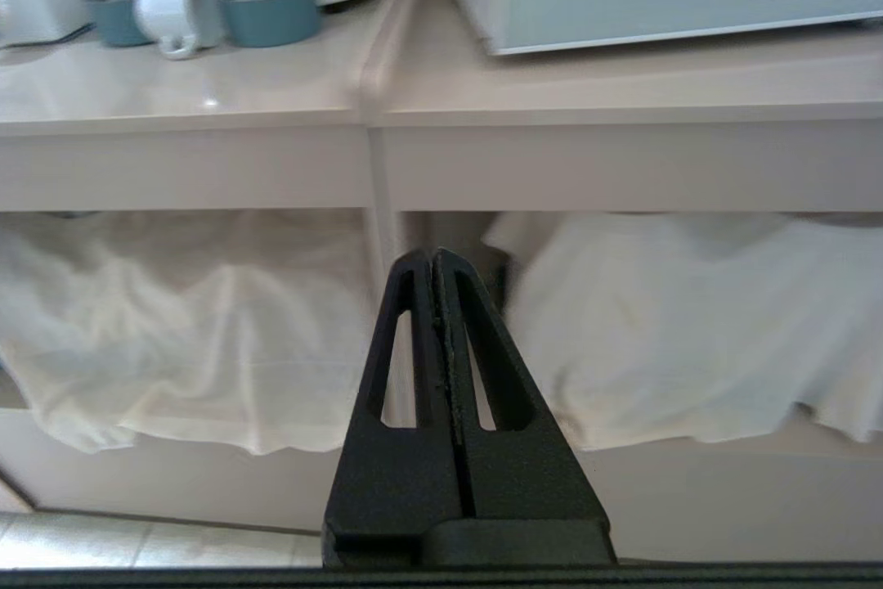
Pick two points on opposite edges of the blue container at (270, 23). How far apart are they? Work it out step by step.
Real size ≈ 10.7 cm
Opposite edges: (226, 23), (320, 23)
Size in the image = 320 - 226 = 94 px
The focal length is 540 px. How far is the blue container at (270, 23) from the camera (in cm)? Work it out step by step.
Depth = focal length * real size / size in the image = 540 * 10.7 / 94 = 61.5 cm
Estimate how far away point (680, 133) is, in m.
0.43
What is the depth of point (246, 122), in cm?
47.2
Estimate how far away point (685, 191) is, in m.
0.47
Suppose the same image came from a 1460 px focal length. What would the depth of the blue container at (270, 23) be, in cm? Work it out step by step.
Depth = focal length * real size / size in the image = 1460 * 10.7 / 94 = 166.2 cm
